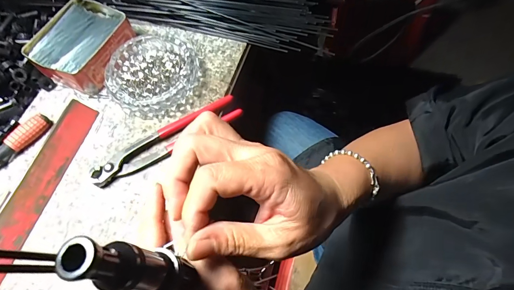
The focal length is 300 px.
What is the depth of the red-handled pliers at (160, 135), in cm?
38.1
